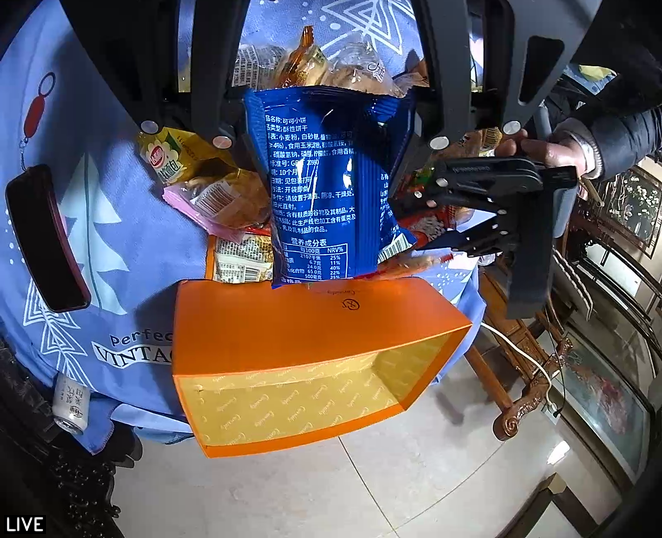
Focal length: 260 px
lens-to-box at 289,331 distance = 8.2 inches
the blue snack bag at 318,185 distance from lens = 3.8 inches
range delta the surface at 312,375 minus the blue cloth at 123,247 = 8.6 inches
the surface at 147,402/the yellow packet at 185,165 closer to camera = the yellow packet at 185,165
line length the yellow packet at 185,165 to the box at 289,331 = 6.0 inches
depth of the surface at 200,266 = 9.0 inches
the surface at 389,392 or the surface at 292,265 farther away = the surface at 389,392
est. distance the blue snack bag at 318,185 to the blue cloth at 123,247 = 8.0 inches
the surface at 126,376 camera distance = 9.4 inches
